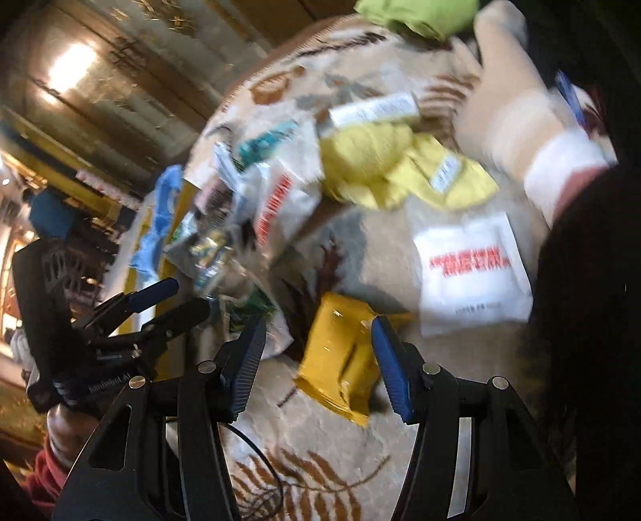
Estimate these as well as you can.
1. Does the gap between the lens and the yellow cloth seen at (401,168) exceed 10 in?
No
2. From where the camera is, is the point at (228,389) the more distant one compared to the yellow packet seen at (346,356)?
No
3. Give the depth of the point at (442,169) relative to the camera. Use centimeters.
16.3 cm
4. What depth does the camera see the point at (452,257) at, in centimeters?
14.3 cm
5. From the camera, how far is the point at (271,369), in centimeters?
19.1 cm
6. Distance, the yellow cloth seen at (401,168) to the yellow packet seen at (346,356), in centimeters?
14.4 cm
